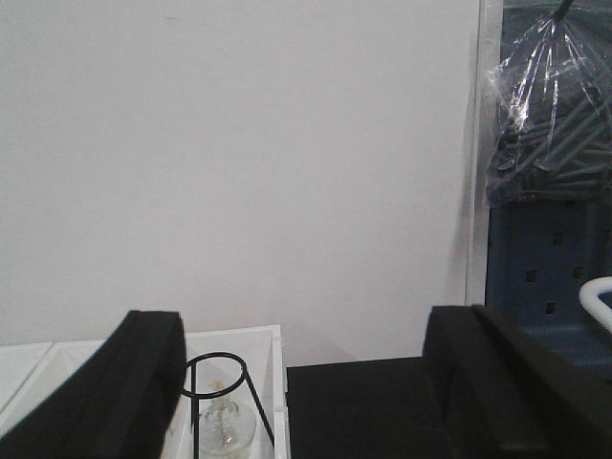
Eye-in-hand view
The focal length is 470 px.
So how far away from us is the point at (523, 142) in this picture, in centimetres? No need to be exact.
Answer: It's 59 centimetres away.
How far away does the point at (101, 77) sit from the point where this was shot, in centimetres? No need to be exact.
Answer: Looks like 63 centimetres.
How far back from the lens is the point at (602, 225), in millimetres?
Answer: That's 690 millimetres.
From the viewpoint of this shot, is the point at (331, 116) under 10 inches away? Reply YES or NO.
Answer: NO
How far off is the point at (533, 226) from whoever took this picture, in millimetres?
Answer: 684 millimetres from the camera.
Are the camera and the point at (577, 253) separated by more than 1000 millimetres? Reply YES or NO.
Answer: NO
